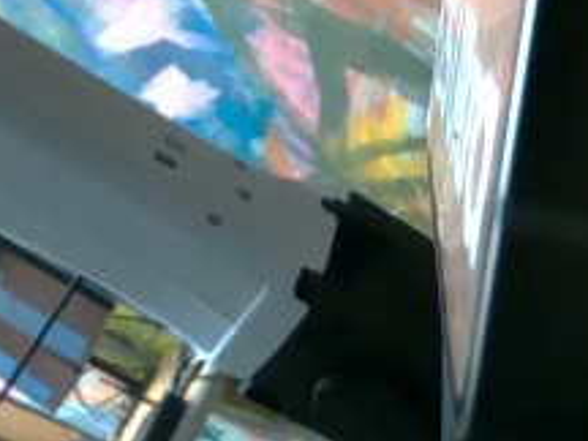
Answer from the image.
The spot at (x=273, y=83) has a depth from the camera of 1.22 m.
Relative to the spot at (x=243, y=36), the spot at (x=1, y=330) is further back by 1.05 m.
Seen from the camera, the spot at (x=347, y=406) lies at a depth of 0.32 m.
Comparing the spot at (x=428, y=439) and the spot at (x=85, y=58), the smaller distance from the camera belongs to the spot at (x=428, y=439).
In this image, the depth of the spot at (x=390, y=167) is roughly 1.27 m.
